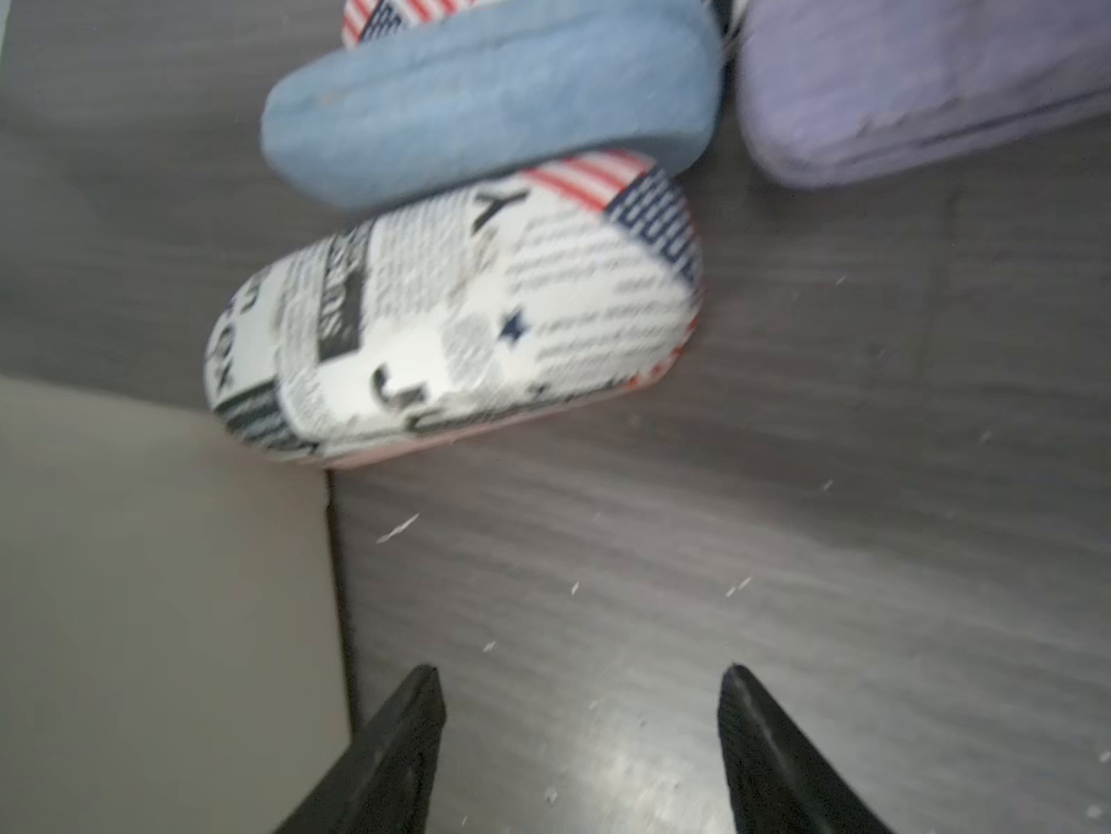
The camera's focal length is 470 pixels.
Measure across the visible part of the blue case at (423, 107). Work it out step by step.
Physical size ≈ 14.7 cm
Edges: (264, 107), (719, 107)
Size in the image = 719 - 264 = 455 px
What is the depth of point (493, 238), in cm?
12.0
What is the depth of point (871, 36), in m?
0.119
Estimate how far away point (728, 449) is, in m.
0.159
